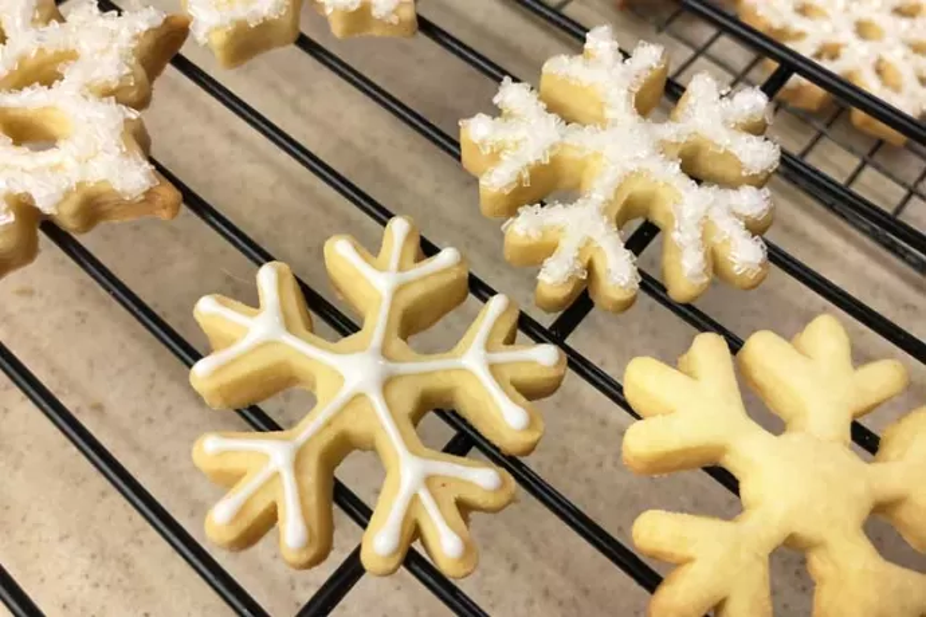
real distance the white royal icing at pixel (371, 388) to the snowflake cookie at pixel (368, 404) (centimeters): 0.3
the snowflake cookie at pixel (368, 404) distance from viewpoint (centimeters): 26.9
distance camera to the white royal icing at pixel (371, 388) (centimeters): 26.9
